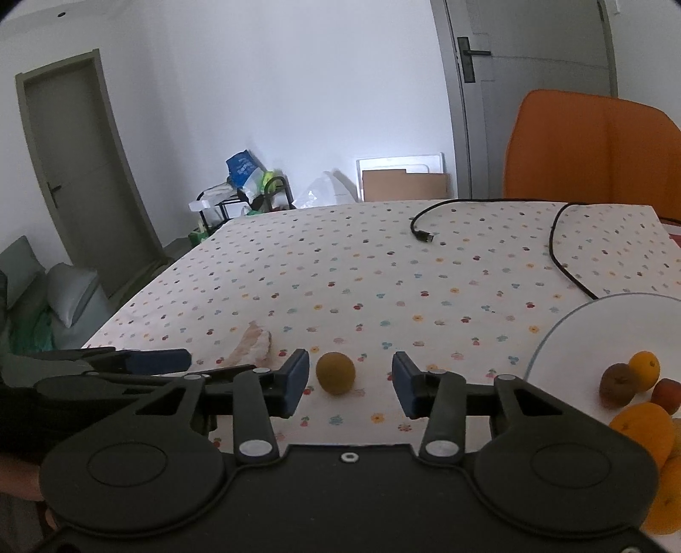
In this image, the depth of the small brown fruit at x=335, y=373 is roughly nineteen centimetres.
The distance of the small brown fruit at x=335, y=373 from the white plate at x=566, y=336 is about fourteen centimetres.
The segment joining the spot at x=260, y=157 and the spot at x=100, y=227 has a length of one hundred forty-two centimetres.
The segment joining the spot at x=205, y=131 and the spot at x=488, y=433 has a length of two hundred twenty-six centimetres.
Comparing how far the white plate at x=566, y=336 and the spot at x=260, y=157 are from the camera, the farther is the spot at x=260, y=157.
Going straight from the spot at x=297, y=32 to the spot at x=206, y=35 covers sixty-seven centimetres.
As far as I can tell, the spot at x=488, y=433 is fourteen centimetres from the camera.
